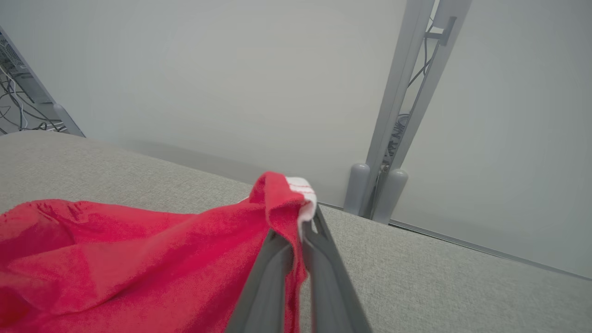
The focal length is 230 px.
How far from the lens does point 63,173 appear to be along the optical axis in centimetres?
29.6

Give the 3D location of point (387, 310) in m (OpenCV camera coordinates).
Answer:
(0.079, 0.123, 0.191)

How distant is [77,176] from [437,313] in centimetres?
43.7

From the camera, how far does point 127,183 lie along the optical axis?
0.29 metres

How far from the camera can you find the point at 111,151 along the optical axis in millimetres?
344

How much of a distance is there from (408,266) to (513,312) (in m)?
0.10

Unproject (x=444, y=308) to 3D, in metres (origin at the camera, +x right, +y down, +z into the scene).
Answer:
(0.131, 0.126, 0.194)

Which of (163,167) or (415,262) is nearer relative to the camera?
(415,262)

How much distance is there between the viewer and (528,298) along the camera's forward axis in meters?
0.20

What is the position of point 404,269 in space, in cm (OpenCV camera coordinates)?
(10.7, 10.3, 22.1)

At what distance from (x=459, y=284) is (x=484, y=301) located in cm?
2.3

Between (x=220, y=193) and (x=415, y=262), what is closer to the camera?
(x=415, y=262)

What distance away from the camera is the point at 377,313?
188 mm

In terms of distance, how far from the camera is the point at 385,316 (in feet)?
0.61

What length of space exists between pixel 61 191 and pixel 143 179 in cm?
9.3

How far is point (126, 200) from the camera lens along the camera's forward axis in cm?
26.3

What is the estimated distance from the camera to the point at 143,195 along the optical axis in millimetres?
273

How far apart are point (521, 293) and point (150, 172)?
1.456 ft

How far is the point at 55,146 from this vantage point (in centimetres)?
34.8

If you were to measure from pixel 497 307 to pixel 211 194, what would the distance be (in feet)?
1.04
